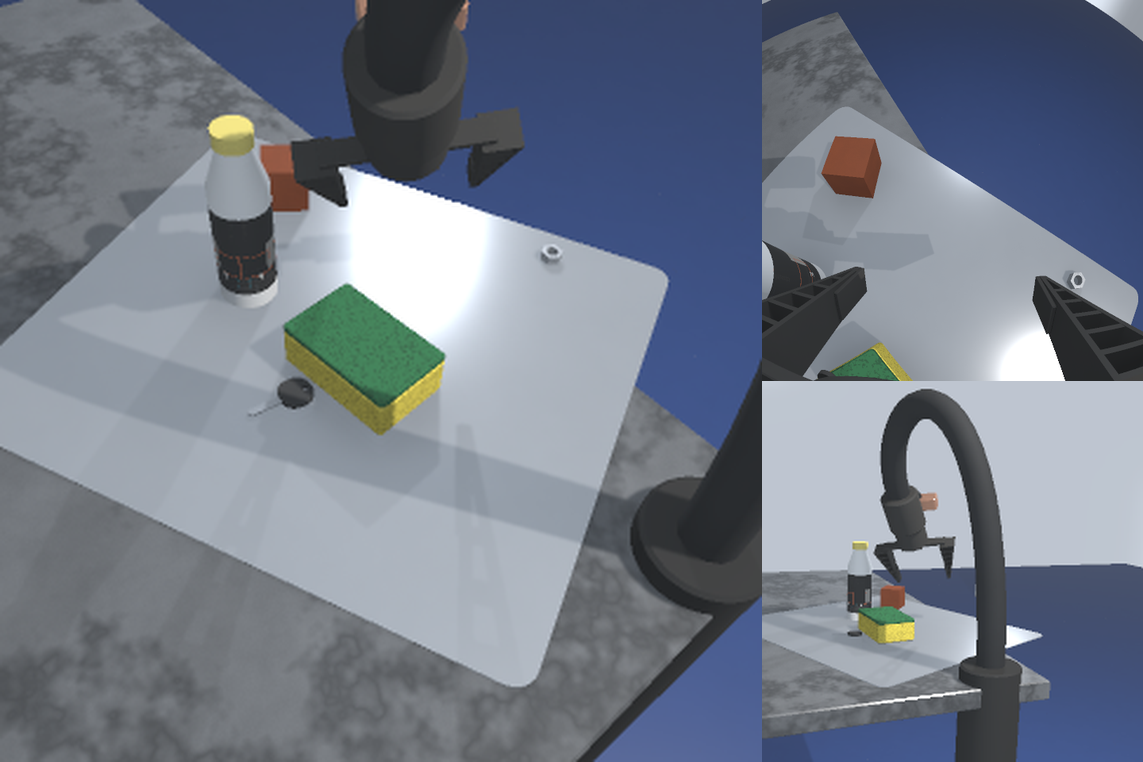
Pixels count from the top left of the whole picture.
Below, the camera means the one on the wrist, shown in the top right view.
Report the horizontal and vertical correction that brings the gripper in line with the nut. Report lengths in mm.
Answer:
124mm to the right, then 49mm down
the move, not forward, that aims the claw at the block at (852, 167)? Report lengths in mm.
Answer:
92mm to the left, then 65mm up
would 100mm of forward travel leave the gripper short of the block at (852, 167)
True or false?
Answer:
false
Quick one: depth of the nut? Report lengths in mm.
Answer:
216mm
